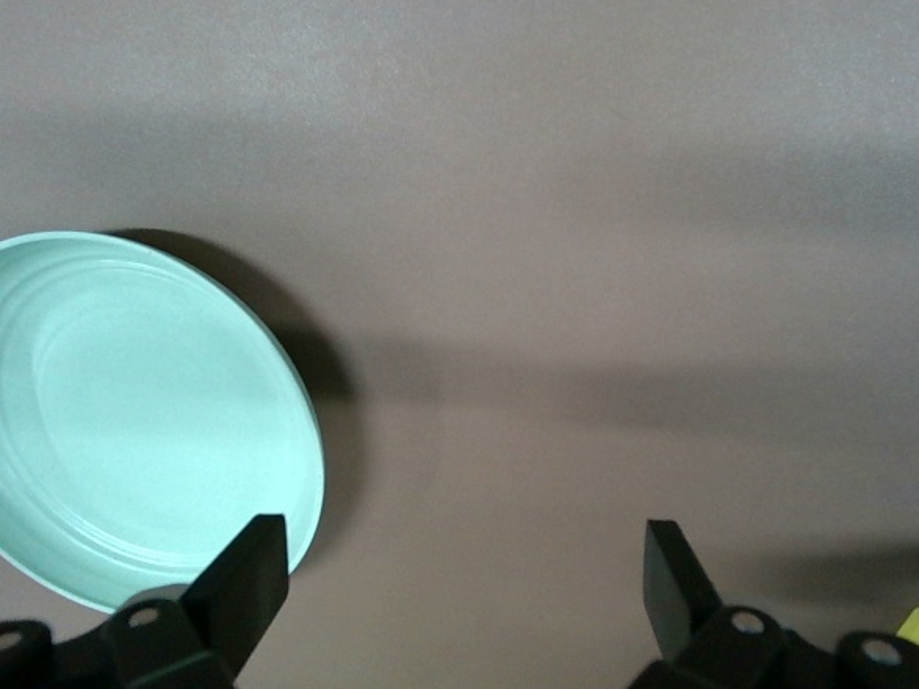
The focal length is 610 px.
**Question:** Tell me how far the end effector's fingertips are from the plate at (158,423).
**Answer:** About 8.3 inches

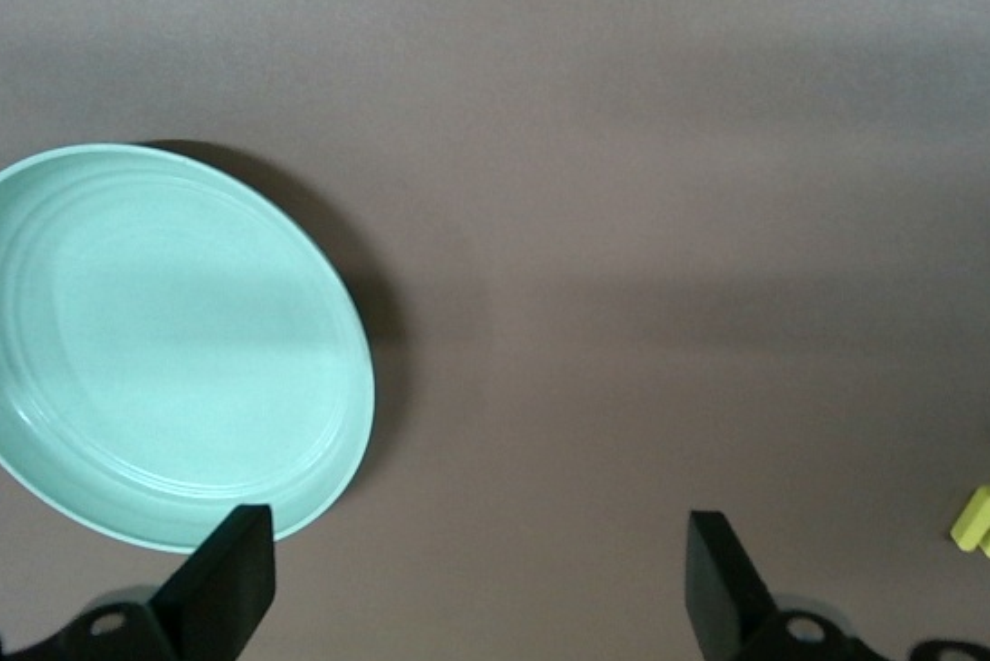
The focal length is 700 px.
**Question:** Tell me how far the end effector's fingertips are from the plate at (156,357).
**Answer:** About 9.4 inches

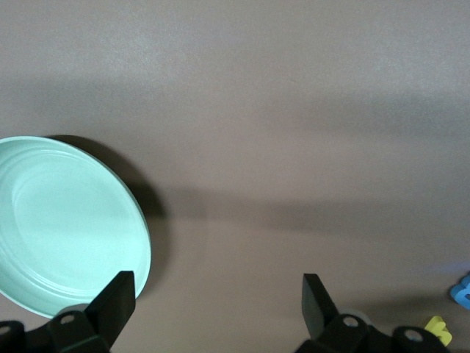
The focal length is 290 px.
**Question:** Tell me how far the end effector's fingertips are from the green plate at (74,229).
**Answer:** About 8.1 inches

